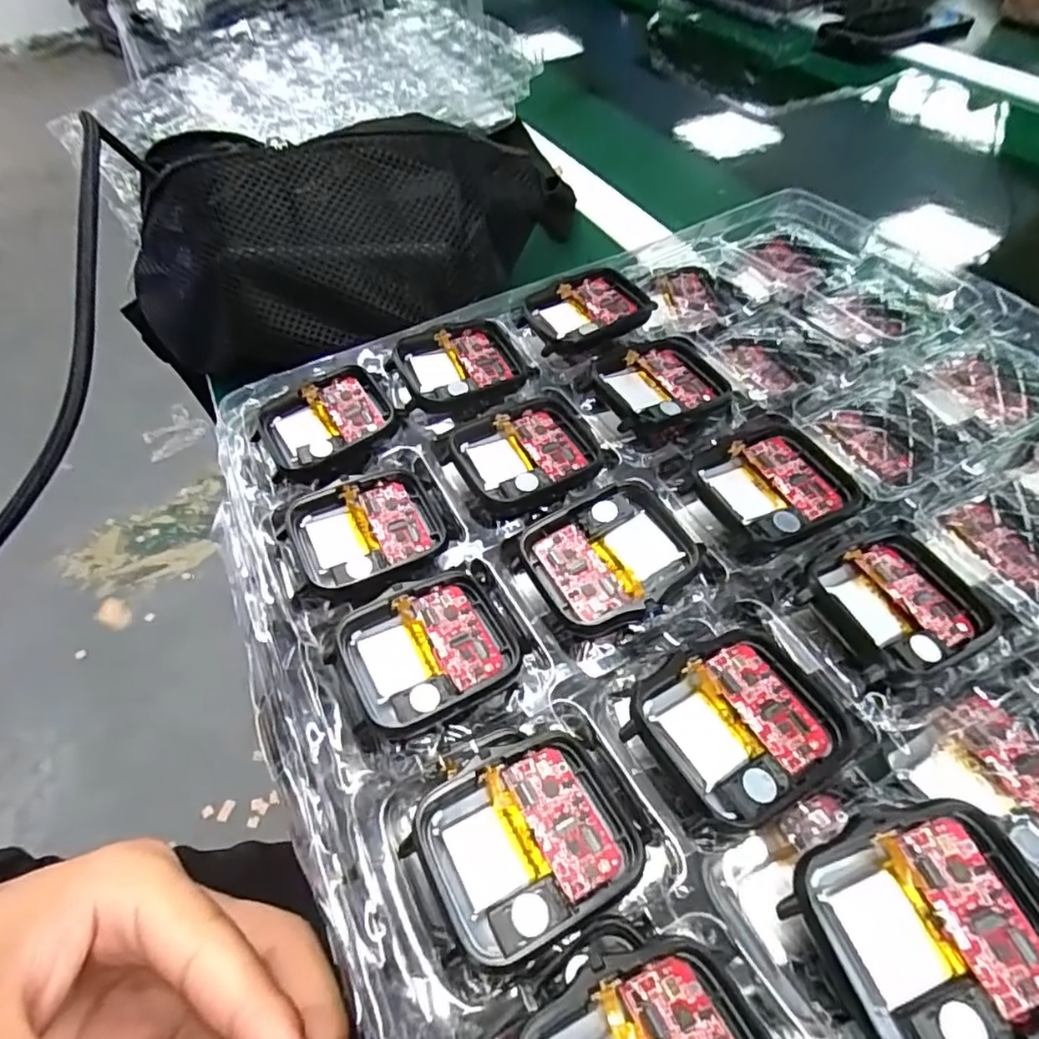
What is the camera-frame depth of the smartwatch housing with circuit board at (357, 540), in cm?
18.9
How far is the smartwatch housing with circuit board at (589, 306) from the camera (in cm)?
24.2
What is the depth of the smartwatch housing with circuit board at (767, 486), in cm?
18.6
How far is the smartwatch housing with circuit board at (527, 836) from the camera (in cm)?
13.4
